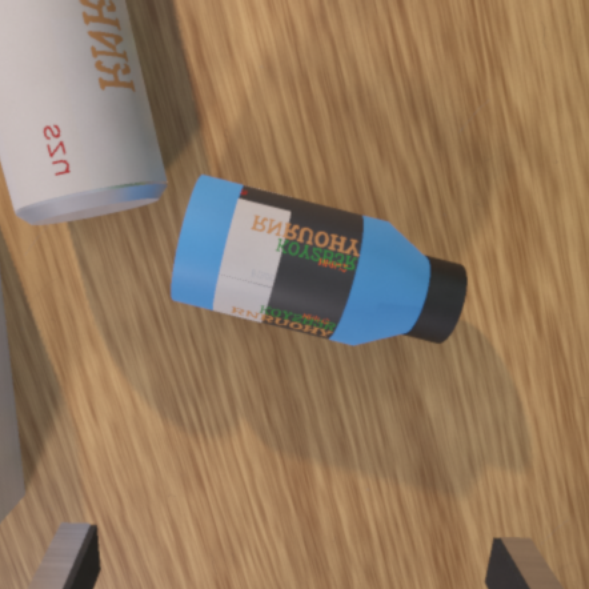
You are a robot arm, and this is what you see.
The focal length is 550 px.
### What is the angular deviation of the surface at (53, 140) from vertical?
89 deg

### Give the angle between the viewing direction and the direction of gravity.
8 deg

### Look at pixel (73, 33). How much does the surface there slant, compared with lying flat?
31 deg

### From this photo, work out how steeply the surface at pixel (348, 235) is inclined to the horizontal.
41 deg

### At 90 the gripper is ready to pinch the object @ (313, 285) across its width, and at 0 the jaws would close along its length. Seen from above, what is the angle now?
13 deg

